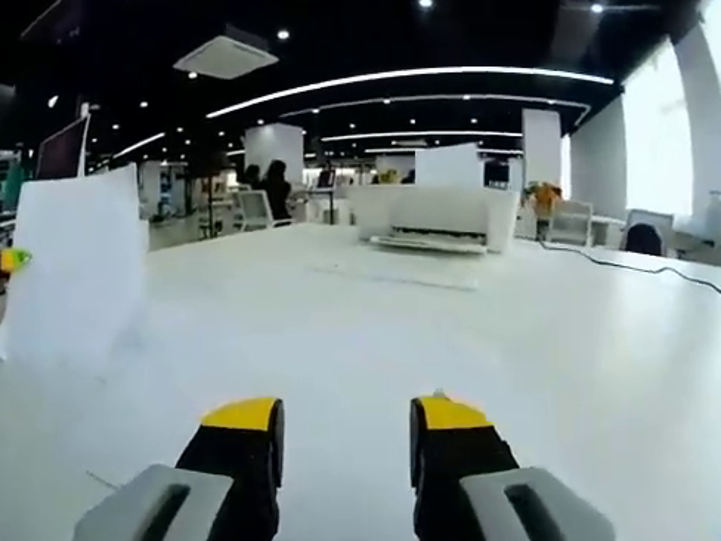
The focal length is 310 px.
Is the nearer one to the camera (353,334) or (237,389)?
(237,389)

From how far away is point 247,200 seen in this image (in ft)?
10.097

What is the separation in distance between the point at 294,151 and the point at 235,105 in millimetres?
1411

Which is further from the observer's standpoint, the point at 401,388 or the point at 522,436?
the point at 401,388

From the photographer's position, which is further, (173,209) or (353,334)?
(173,209)

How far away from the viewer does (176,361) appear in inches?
8.71

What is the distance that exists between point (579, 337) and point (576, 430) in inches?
6.07

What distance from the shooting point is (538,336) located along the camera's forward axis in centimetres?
27.5

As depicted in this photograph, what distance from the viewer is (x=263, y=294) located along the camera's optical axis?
0.400 meters

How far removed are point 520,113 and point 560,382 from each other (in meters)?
6.545

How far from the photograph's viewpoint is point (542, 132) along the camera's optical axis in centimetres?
449.5

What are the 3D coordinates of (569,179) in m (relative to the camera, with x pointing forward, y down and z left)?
(5.148, -1.813, -4.329)

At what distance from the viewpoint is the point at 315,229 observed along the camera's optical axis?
1082 millimetres

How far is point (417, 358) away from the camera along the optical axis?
0.816 ft

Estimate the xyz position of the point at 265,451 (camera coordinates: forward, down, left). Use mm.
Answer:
(69, 48, 24)

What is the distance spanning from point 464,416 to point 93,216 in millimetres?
448

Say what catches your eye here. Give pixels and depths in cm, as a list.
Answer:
- table (492,330): 29.7 cm

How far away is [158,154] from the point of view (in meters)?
4.500
